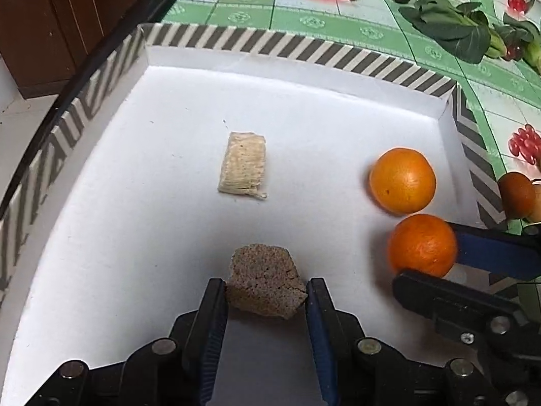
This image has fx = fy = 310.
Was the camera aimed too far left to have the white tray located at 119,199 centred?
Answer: No
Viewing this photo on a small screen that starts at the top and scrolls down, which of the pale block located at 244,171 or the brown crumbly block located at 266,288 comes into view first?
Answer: The pale block
